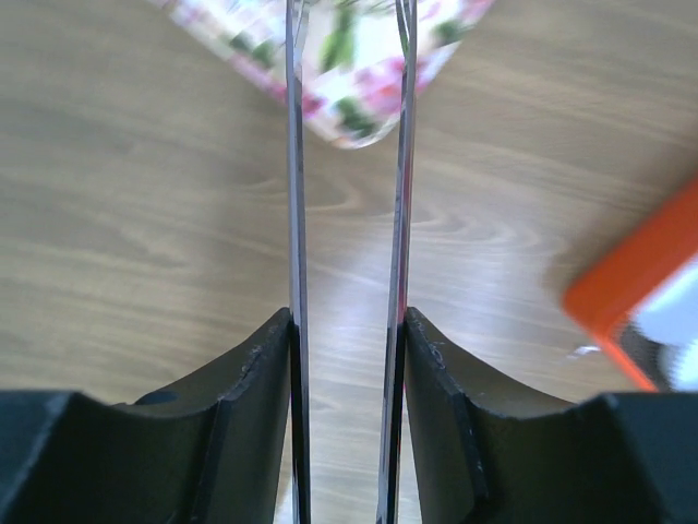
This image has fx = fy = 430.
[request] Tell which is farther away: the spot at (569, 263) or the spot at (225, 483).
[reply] The spot at (569, 263)
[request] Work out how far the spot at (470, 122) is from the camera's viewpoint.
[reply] About 11.3 in
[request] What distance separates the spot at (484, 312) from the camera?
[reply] About 12.7 in
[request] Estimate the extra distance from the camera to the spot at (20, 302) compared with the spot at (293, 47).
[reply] About 1.9 in
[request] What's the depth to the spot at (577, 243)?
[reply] About 12.2 in
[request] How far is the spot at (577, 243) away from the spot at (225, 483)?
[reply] About 12.1 in
